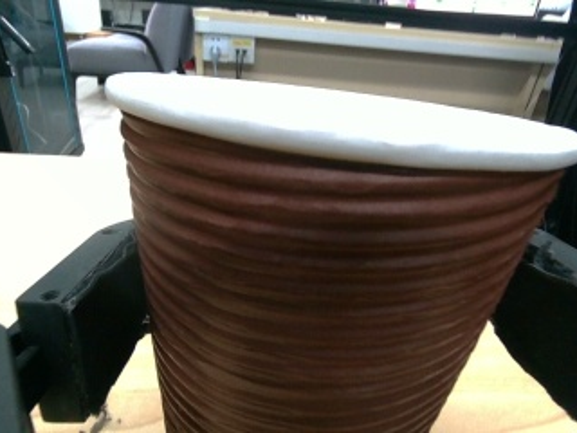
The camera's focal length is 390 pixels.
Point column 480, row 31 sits 100 centimeters from the camera.
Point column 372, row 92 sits 140 centimeters from the camera.
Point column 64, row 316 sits 6 centimeters from the camera.
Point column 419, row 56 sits 135 centimeters from the camera.
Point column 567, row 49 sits 106 centimeters from the camera.
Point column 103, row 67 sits 275 centimeters from the camera.
